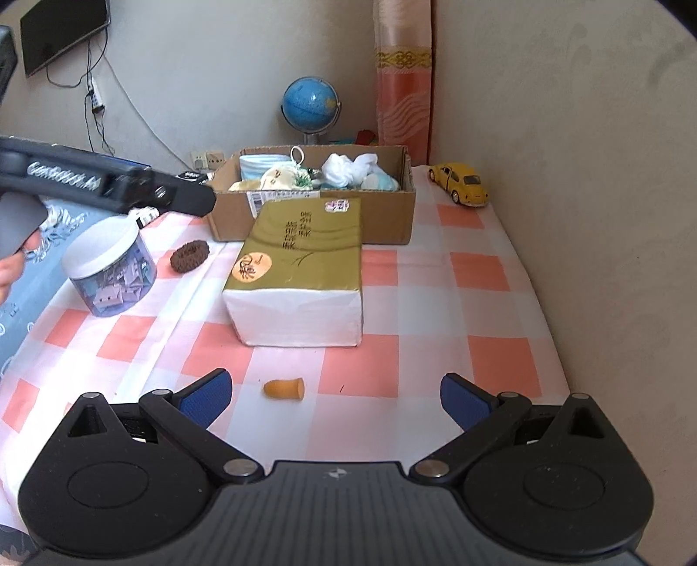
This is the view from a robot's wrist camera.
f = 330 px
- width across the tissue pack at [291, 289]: 9.3 cm.
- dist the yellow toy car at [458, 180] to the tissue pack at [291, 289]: 30.9 cm.
